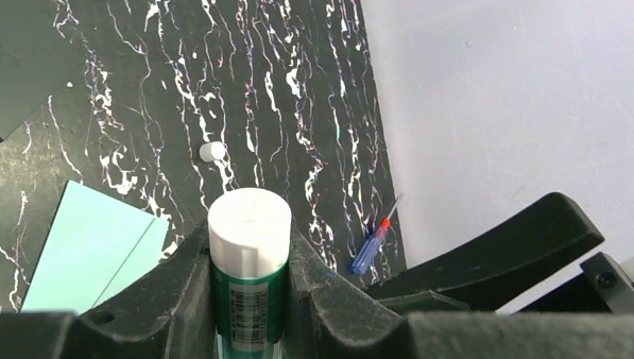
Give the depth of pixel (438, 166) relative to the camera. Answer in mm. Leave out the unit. 830
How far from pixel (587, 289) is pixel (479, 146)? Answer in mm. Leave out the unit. 638
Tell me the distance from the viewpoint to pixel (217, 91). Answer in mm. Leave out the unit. 522
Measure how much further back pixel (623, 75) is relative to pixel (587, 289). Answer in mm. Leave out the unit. 495
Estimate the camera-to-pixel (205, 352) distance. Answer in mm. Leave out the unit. 107
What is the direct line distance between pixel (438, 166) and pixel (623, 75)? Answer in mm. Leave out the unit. 283
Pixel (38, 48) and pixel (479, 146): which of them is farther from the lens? pixel (479, 146)
